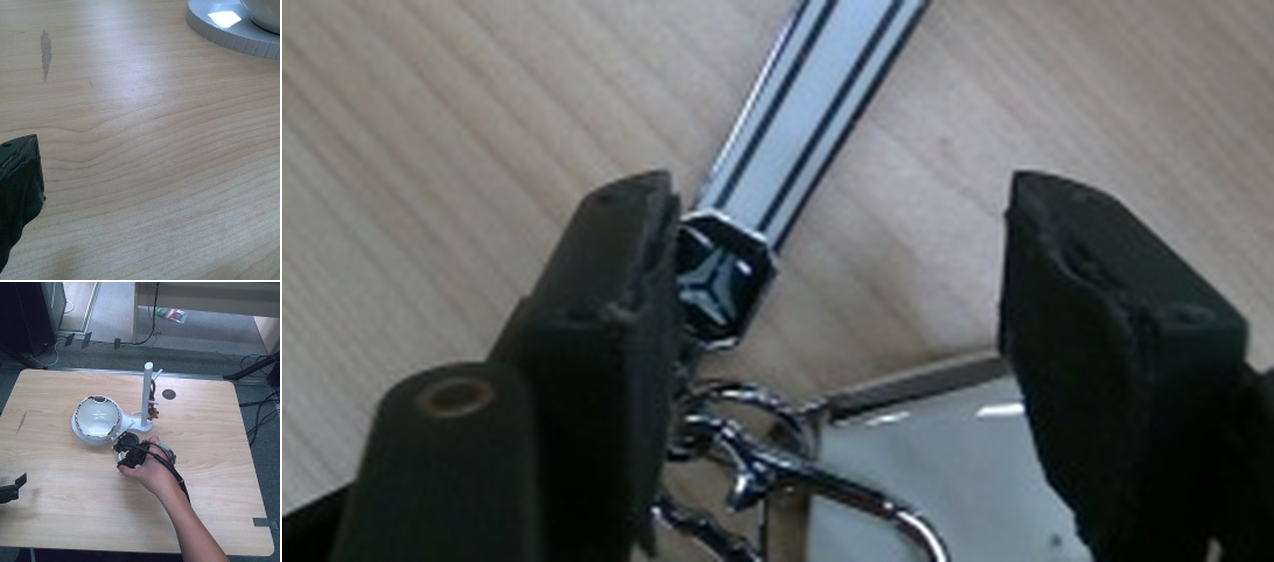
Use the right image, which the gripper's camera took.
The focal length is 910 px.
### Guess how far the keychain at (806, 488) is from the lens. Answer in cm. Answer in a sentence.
The range from the camera to the keychain at (806, 488) is 13.0cm.

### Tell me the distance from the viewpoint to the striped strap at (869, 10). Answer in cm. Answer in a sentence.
Along the camera's viewing axis, the striped strap at (869, 10) is 12.3cm out.

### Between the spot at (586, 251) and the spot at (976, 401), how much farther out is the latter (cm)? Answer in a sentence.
The front-to-back separation from the spot at (586, 251) back to the spot at (976, 401) is 4.6cm.

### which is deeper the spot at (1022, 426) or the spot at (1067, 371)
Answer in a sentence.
Between the spot at (1022, 426) and the spot at (1067, 371), the object deeper in the scene is the spot at (1022, 426).

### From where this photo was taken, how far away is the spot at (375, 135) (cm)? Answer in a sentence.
The distance between the lens and the spot at (375, 135) is 13.6cm.

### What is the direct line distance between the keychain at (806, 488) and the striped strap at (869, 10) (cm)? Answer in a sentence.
distance from the keychain at (806, 488) to the striped strap at (869, 10) is roughly 6.7cm

